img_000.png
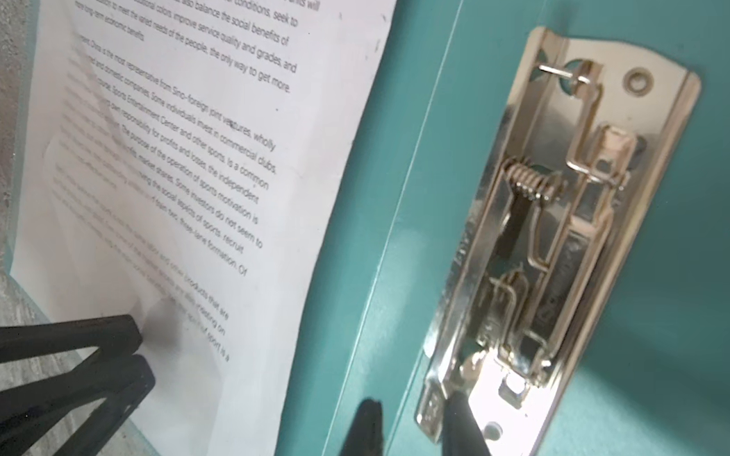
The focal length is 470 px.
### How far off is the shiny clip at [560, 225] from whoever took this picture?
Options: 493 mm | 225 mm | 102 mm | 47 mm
102 mm

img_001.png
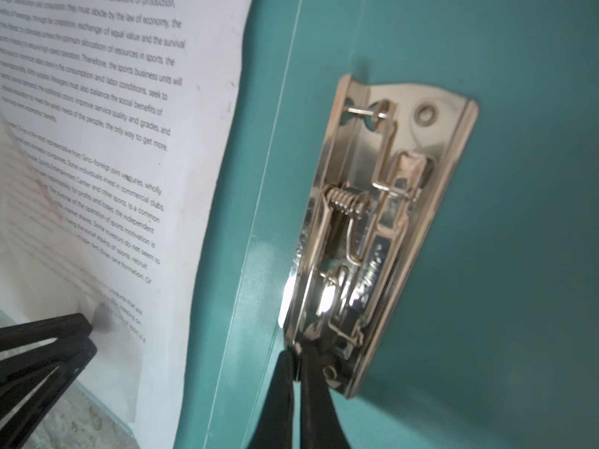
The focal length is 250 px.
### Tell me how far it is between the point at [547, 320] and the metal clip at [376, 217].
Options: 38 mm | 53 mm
53 mm

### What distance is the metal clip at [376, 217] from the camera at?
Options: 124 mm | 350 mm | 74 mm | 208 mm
74 mm

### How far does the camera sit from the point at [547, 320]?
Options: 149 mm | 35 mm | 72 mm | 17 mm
72 mm

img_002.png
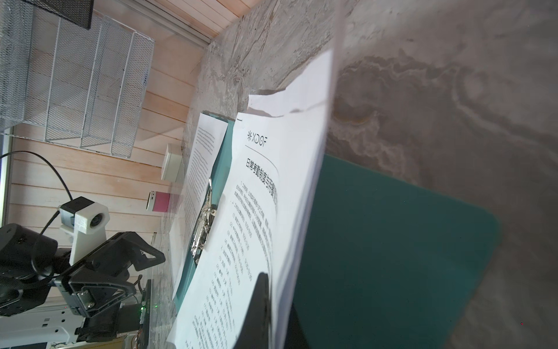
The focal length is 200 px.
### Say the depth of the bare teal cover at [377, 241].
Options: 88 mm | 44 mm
88 mm

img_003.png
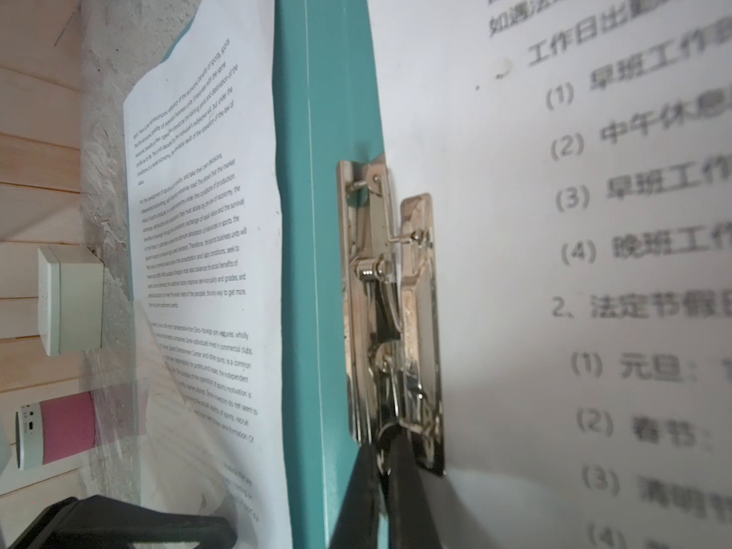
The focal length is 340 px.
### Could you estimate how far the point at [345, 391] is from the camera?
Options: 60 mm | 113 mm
113 mm

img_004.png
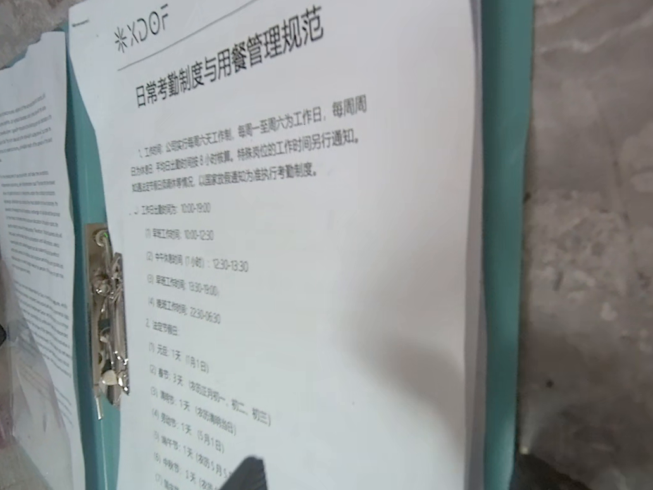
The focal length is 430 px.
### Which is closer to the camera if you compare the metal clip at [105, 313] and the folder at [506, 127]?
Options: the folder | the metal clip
the folder

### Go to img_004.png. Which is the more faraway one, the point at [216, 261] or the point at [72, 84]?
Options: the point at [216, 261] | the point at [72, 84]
the point at [72, 84]

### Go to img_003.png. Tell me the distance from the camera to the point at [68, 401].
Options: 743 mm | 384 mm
384 mm

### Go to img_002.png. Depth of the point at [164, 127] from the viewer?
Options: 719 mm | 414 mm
719 mm

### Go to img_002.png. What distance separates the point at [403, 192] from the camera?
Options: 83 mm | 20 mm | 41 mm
83 mm

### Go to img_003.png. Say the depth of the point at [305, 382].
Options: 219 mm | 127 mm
127 mm

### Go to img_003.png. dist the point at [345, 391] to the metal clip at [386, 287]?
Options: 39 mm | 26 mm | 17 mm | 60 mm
39 mm

